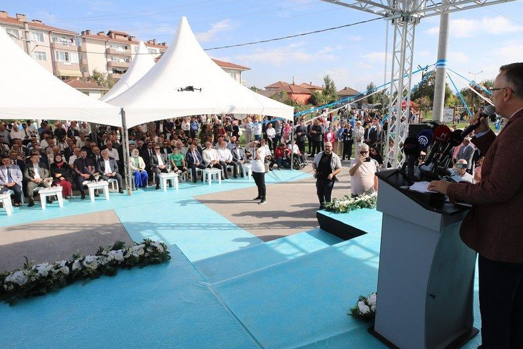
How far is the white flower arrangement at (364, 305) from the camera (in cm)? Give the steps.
Edges: (371, 293), (371, 320)
Actual size ≈ 23.0 cm
Size in pixels = 320 - 293 = 27 px
Focal length ≈ 340 px
Depth = focal length * actual size / size in pixels = 340 * 23.0 / 27 = 289.6 cm
